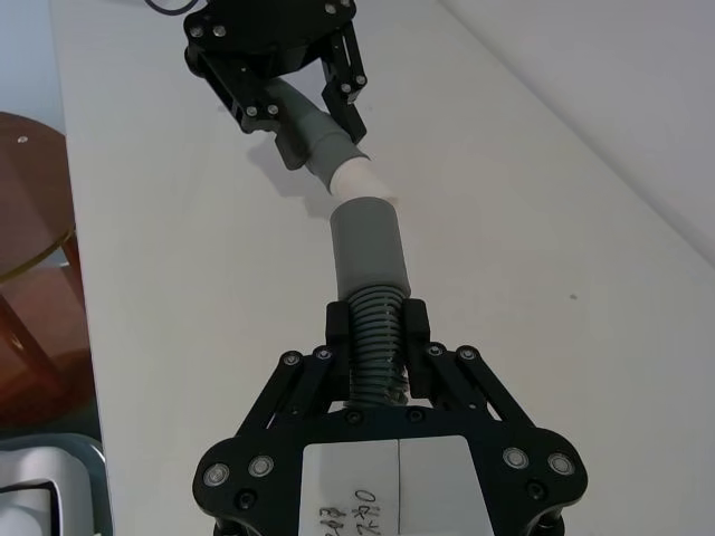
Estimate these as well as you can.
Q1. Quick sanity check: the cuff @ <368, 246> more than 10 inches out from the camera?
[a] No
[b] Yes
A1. a

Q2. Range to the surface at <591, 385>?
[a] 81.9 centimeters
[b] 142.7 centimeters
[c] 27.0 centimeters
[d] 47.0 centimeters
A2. c

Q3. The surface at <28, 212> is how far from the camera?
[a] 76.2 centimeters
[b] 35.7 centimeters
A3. a

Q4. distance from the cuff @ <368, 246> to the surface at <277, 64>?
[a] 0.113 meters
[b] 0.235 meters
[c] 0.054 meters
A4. a

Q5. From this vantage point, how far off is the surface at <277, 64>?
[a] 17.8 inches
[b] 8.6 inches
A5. b

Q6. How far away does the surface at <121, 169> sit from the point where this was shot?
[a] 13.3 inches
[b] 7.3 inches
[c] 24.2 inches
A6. a

